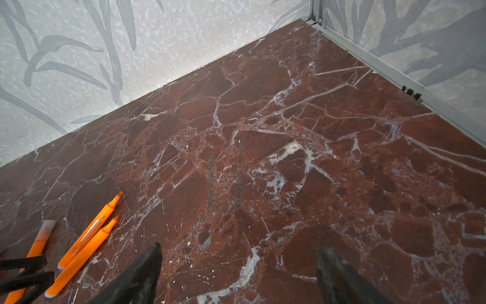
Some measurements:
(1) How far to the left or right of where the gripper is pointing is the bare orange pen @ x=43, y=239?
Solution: left 13.3 inches
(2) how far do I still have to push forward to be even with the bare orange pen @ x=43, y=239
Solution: 5.8 inches
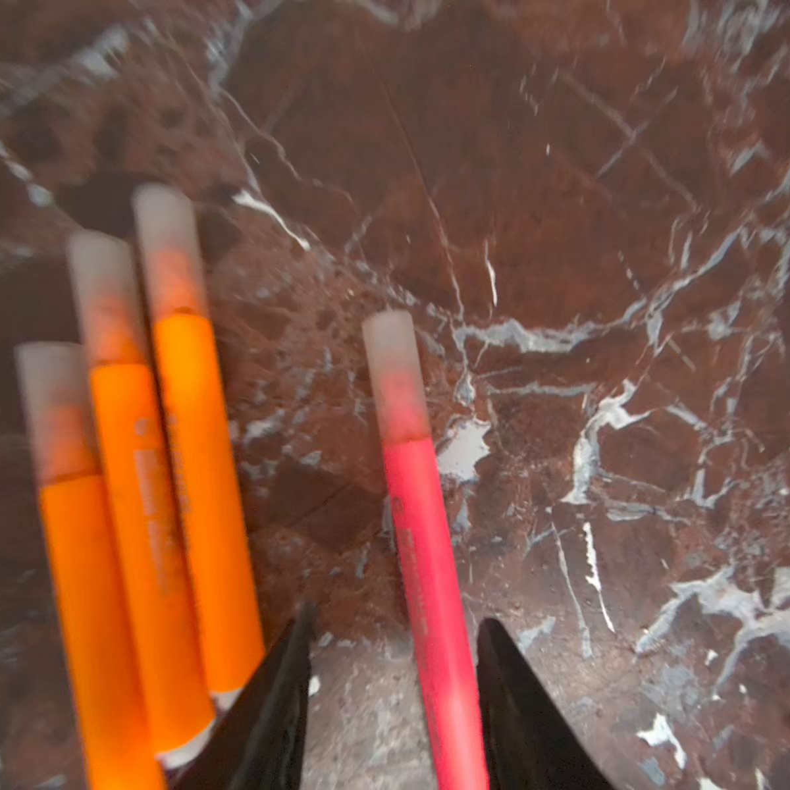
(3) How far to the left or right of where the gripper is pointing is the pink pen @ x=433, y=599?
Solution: right 0.5 inches
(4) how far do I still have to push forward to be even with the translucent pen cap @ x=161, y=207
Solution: 2.9 inches
